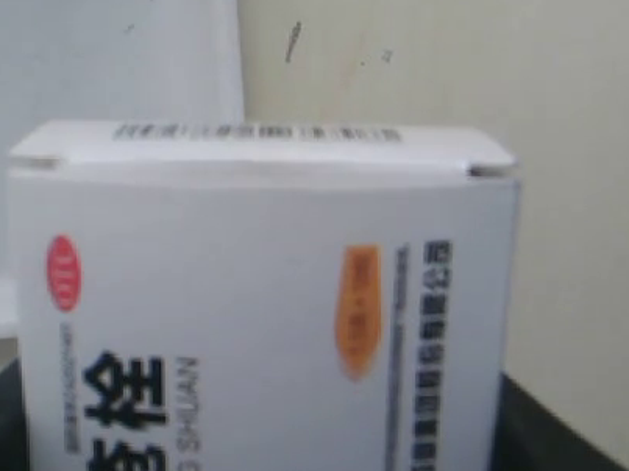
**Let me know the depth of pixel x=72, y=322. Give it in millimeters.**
90 millimetres

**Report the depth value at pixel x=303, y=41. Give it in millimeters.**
253 millimetres

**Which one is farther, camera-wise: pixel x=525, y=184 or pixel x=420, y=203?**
pixel x=525, y=184

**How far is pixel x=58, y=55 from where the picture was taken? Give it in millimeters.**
244 millimetres

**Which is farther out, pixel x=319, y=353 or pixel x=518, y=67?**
pixel x=518, y=67

